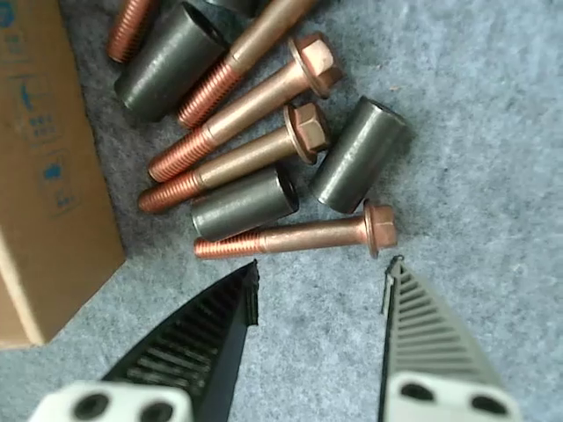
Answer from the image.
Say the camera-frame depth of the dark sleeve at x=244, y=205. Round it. approx. 13cm
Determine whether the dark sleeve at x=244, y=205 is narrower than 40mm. yes
